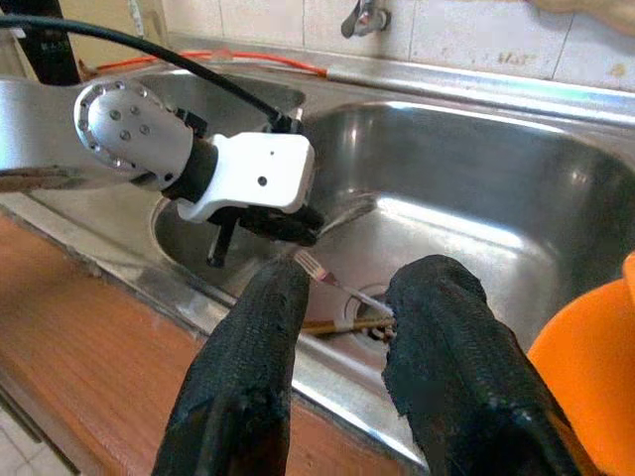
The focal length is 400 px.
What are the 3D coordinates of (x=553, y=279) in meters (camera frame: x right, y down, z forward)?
(0.254, 0.047, 0.423)

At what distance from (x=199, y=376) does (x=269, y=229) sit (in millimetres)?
243

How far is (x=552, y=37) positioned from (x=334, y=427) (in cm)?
49.2

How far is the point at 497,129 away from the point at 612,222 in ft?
0.515

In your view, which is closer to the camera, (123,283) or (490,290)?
(123,283)

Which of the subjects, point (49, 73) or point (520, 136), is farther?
point (49, 73)

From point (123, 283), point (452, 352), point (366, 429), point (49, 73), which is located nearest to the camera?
point (452, 352)

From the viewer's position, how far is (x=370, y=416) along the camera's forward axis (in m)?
0.171

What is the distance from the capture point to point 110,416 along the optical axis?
0.577 feet

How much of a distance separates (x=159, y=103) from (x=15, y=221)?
0.157m

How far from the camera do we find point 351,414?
172 mm

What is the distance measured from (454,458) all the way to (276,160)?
0.201 metres

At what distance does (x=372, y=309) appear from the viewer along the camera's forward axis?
44.1cm

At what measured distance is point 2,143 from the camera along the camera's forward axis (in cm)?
19.8

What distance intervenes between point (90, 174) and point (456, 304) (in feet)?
0.726

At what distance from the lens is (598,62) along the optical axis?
0.437 m

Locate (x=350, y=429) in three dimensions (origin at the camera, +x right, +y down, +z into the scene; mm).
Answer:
(15, 82, 168)

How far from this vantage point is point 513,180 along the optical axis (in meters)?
0.454

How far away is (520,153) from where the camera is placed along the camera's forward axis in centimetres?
43.7

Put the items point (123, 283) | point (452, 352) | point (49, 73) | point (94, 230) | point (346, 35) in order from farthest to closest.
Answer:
point (49, 73)
point (346, 35)
point (94, 230)
point (123, 283)
point (452, 352)

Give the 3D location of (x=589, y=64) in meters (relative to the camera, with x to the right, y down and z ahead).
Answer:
(0.308, -0.191, 0.443)

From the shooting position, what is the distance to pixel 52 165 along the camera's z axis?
21.0 cm

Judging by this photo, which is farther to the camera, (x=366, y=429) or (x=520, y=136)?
(x=520, y=136)
